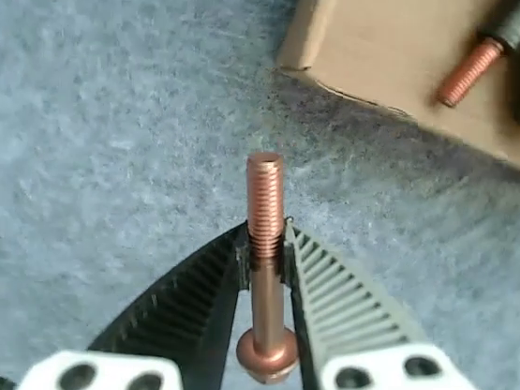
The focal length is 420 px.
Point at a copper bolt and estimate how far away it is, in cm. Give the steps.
Location: (483, 56)
Edges: (441, 103), (497, 41)
Apparent size = sqrt((497 - 441)^2 + (103 - 41)^2) = 84 px
True size: about 3.7 cm
Distance from the camera = focal length * true size / apparent size = 420 * 3.7 / 84 = 18.5 cm
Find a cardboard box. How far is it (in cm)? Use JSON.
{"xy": [385, 21], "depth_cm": 18.4}
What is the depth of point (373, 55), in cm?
18.6
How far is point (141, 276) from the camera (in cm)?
19.2
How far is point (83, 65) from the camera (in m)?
0.172
